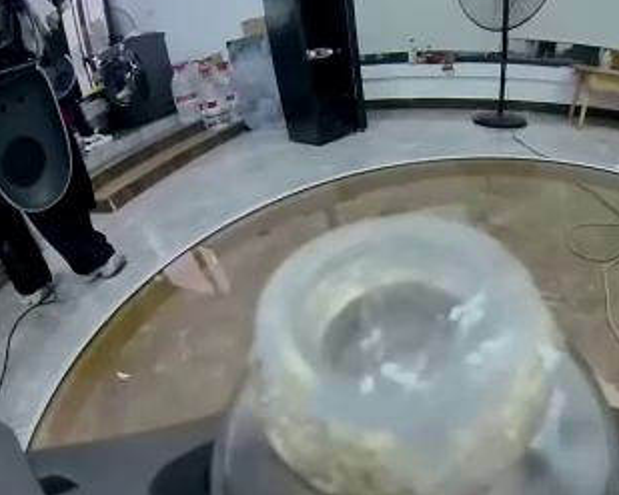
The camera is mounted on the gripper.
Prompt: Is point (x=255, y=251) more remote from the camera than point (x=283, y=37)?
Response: Nope.

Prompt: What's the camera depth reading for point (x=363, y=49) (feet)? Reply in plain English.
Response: The photo places point (x=363, y=49) at a depth of 8.5 ft.

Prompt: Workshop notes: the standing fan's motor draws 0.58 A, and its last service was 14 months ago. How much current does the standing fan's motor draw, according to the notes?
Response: 0.58 A

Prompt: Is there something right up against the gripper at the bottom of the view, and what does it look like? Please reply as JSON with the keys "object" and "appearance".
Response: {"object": "unidentified rounded item", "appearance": "whitish, translucent and glossy, with a hollow in the middle"}

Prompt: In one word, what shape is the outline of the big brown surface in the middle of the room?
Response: Round

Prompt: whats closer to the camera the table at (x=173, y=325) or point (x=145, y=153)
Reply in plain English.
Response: In this photo, of the table at (x=173, y=325) and point (x=145, y=153), the one closer to the camera is the table at (x=173, y=325).

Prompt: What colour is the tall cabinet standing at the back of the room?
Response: The tall cabinet is black.

